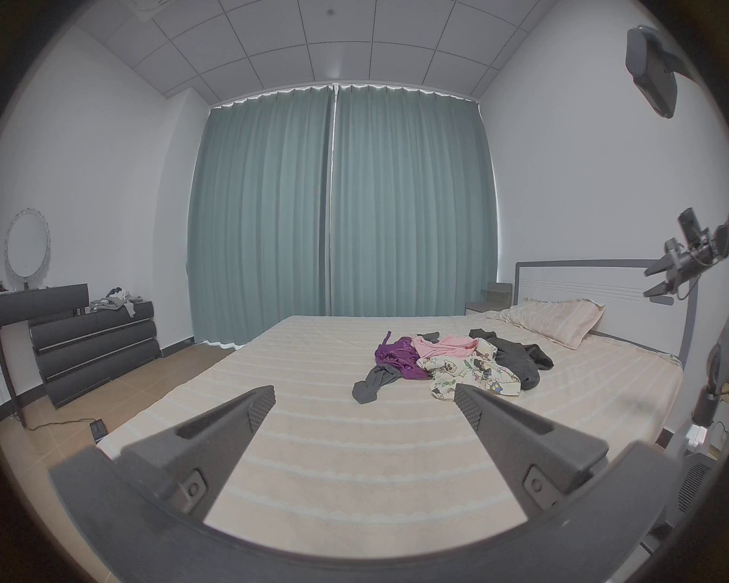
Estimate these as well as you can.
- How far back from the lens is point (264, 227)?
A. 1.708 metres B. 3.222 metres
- A
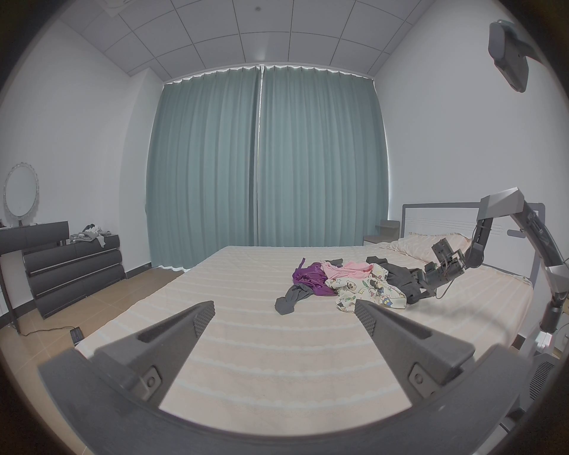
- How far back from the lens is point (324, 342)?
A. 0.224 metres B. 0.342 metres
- B
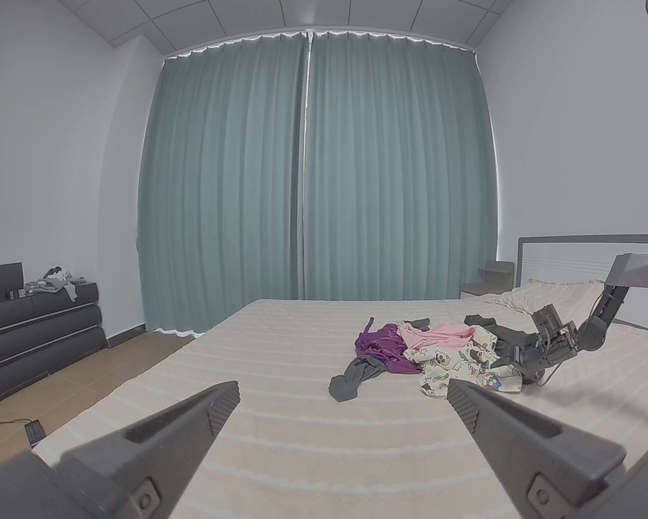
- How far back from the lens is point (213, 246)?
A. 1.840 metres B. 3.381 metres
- A
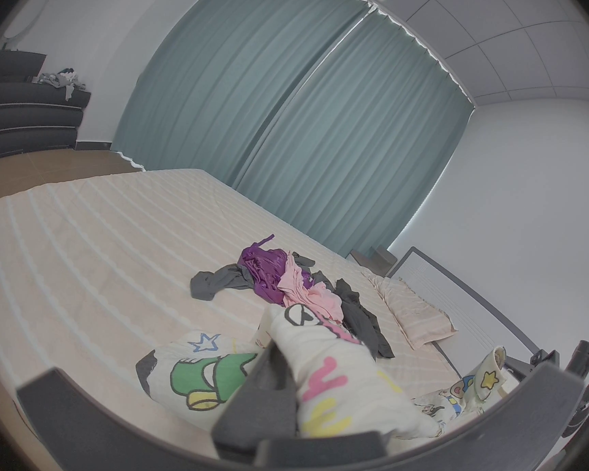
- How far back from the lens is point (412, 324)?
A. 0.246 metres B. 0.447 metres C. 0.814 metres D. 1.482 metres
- C
